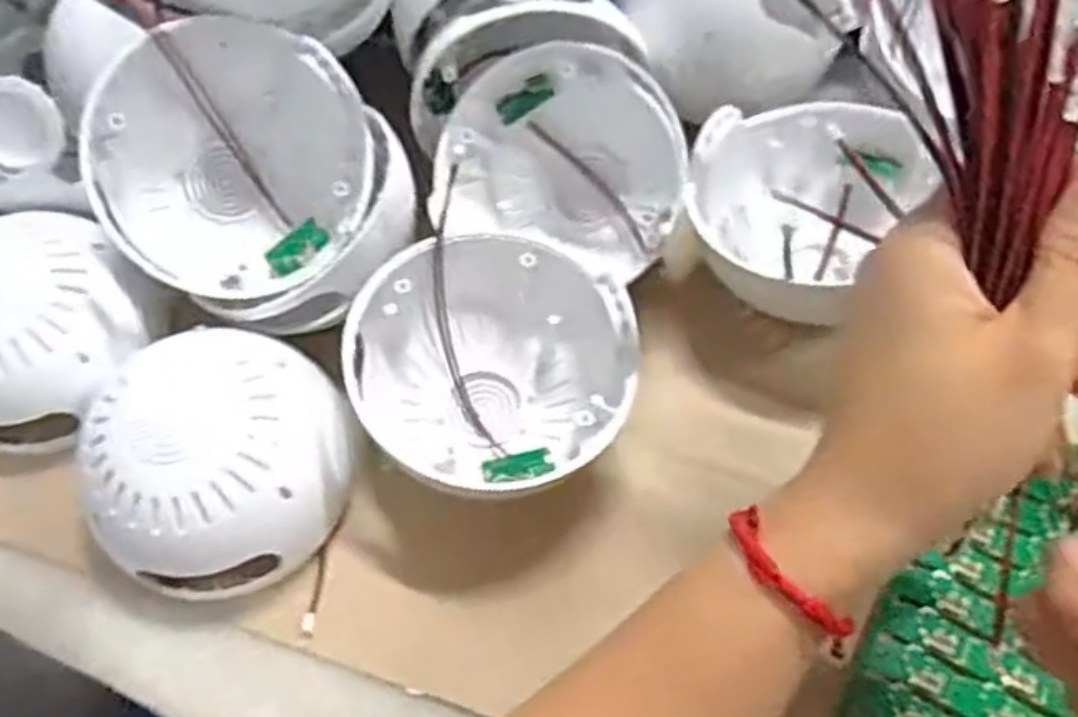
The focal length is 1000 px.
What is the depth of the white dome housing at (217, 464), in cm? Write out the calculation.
Endpoints: (76, 459), (358, 459)
Actual size ~ 12.0 cm
Size in pixels = 358 - 76 = 282 px
Depth = focal length * actual size / size in pixels = 1000 * 12.0 / 282 = 42.6 cm
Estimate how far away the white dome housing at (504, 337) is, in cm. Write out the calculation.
Endpoints: (340, 363), (639, 363)
Actual size ~ 13.0 cm
Size in pixels = 639 - 340 = 299 px
Depth = focal length * actual size / size in pixels = 1000 * 13.0 / 299 = 43.5 cm
